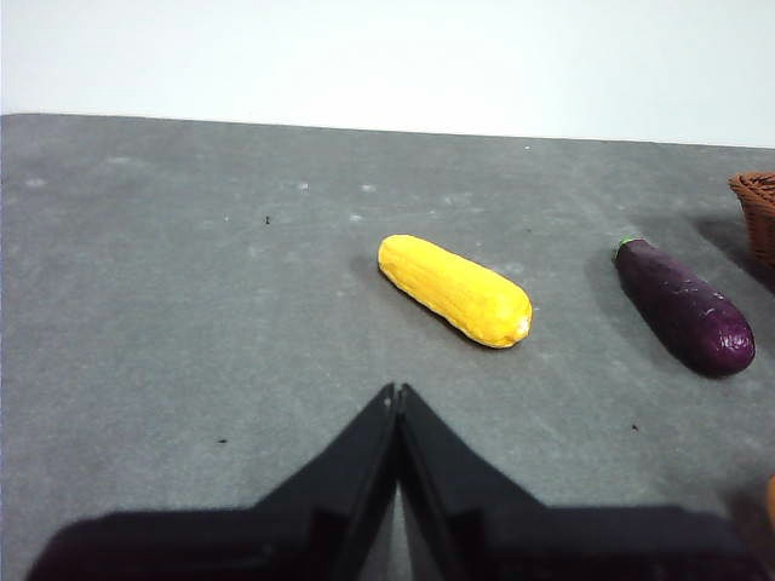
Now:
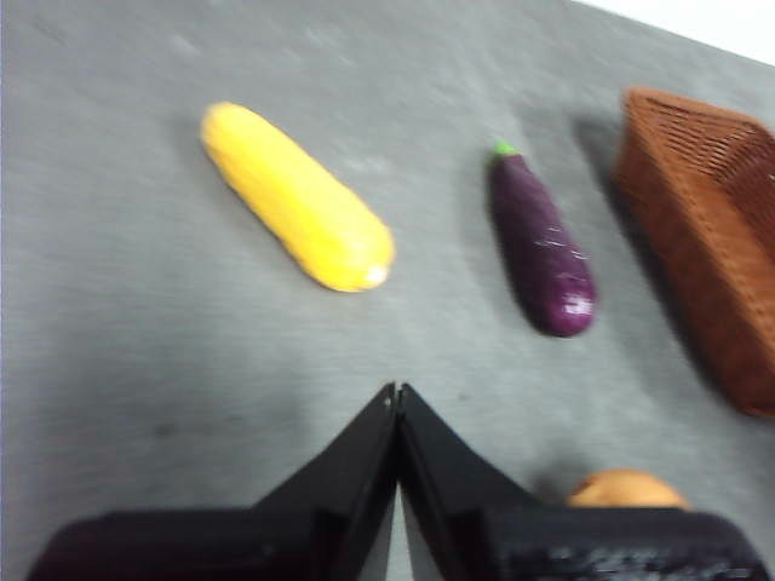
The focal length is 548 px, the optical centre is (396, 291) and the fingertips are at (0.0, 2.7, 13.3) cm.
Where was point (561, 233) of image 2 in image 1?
[698, 282]
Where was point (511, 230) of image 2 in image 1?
[648, 292]
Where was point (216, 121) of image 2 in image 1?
[386, 245]
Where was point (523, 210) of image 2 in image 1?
[655, 273]
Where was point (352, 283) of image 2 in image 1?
[506, 334]
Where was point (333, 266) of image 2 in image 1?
[486, 321]
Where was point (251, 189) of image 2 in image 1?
[415, 284]
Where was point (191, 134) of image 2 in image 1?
[367, 265]
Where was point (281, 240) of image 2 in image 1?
[444, 317]
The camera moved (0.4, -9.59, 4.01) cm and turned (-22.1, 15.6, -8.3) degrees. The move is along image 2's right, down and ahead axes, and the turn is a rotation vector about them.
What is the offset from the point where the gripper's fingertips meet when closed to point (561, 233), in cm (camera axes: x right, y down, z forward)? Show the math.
In image 1: (698, 282)
Lens distortion: small
Without the rotation = (698, 282) rotated by (22.1, -15.6, 8.3) degrees = (551, 104)
Parallax in y = 104 - 233 = -129 px
Pixels from centre = 104 - 291 = -187 px
Depth = (focal length * move down - pixels from centre * move ahead) / parallax = (548 * (-9.59) - (-187) * 4.01) / (-129) = (-5255.32 - (-749.87)) / (-129) = -4505.45 / (-129) = 34.9 cm
Right of the camera = (x - centre x) * depth / focal length = (561 - 396) * 34.9 / 548 = 10.5 cm
Down from the camera = (y - centre y) * depth / focal length = (233 - 291) * 34.9 / 548 = -3.7 cm
Offset = (right, down, depth) - fingertips = (10.5, -3.7, 34.9) - (0.0, 2.7, 13.3) = (10.5, -6.4, 21.6) cm
Between the fingers? no
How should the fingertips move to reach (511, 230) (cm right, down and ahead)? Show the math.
In image 1: (648, 292)
Lens distortion: small
Without the rotation = (648, 292) rotated by (22.1, -15.6, 8.3) degrees = (505, 105)
Parallax in y = 105 - 230 = -125 px
Pixels from centre = 105 - 291 = -186 px
Depth = (focal length * move down - pixels from centre * move ahead) / parallax = (548 * (-9.59) - (-186) * 4.01) / (-125) = (-5255.32 - (-745.86)) / (-125) = -4509.46 / (-125) = 36.1 cm
Right of the camera = (x - centre x) * depth / focal length = (511 - 396) * 36.1 / 548 = 7.6 cm
Down from the camera = (y - centre y) * depth / focal length = (230 - 291) * 36.1 / 548 = -4.0 cm
Offset = (right, down, depth) - fingertips = (7.6, -4.0, 36.1) - (0.0, 2.7, 13.3) = (7.6, -6.7, 22.8) cm
Between the fingers? no
